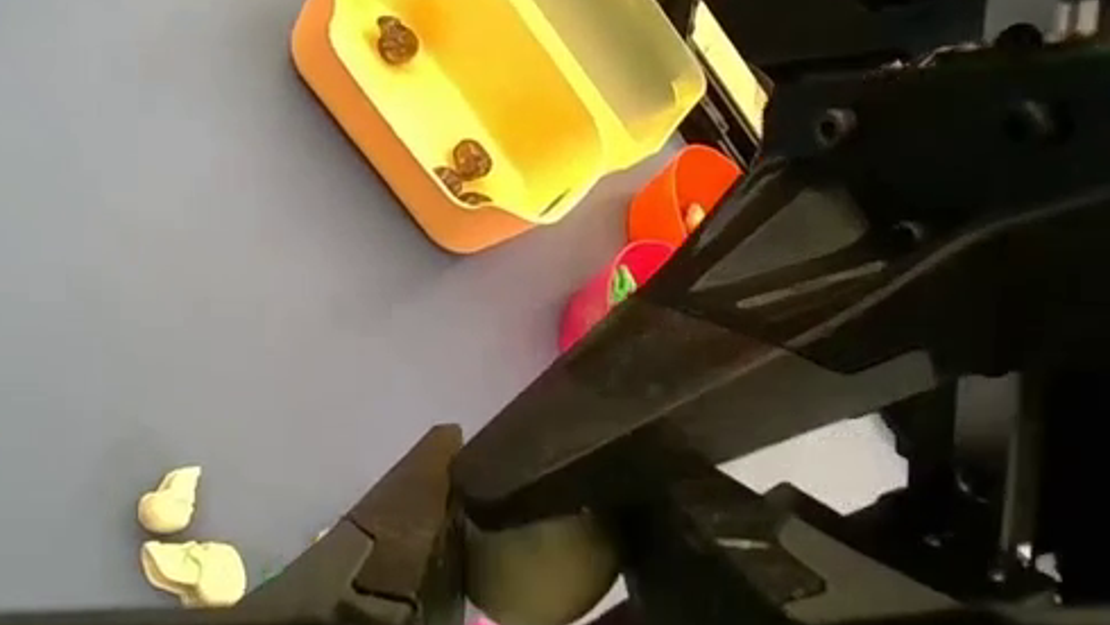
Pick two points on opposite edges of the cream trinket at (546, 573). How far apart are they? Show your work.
True size ≈ 1.8 cm
Endpoints: (466, 580), (620, 568)
Size in the image = √((620 - 466)² + (580 - 568)²) = 154 px
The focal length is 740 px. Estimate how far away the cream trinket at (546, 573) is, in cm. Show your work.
Distance from the camera = focal length × true size / size in the image = 740 × 1.8 / 154 = 8.6 cm
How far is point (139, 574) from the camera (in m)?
0.23
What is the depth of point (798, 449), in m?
0.52
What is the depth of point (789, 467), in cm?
50.1
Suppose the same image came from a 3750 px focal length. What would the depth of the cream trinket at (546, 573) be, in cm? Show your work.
Distance from the camera = focal length × true size / size in the image = 3750 × 1.8 / 154 = 43.8 cm
